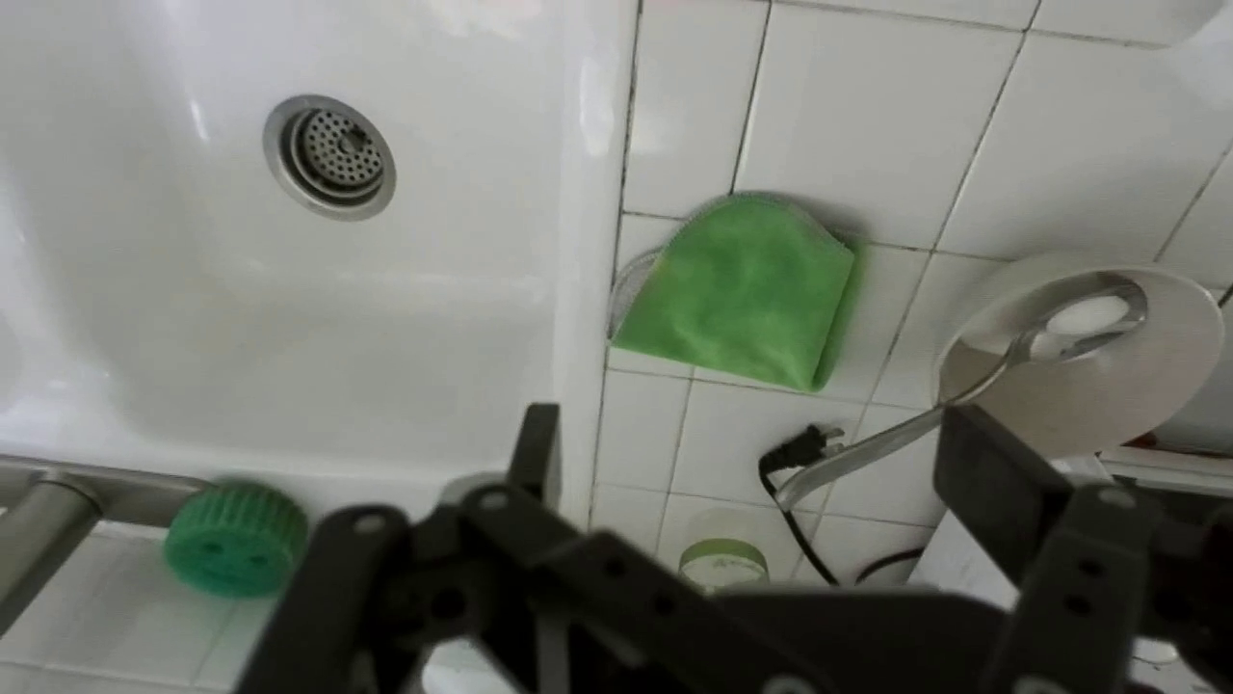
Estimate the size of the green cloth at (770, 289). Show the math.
True size: about 10.8 cm
Opposite edges: (655, 262), (851, 309)
Size in the image = sqrt((851 - 655)^2 + (309 - 262)^2) = 202 px
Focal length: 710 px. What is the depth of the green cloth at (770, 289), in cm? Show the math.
Depth = focal length * true size / size in the image = 710 * 10.8 / 202 = 38.0 cm
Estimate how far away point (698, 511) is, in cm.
52.0
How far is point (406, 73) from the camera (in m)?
0.534
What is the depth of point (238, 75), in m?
0.544
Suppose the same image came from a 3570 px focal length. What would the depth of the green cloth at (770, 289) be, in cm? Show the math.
Depth = focal length * true size / size in the image = 3570 * 10.8 / 202 = 190.9 cm
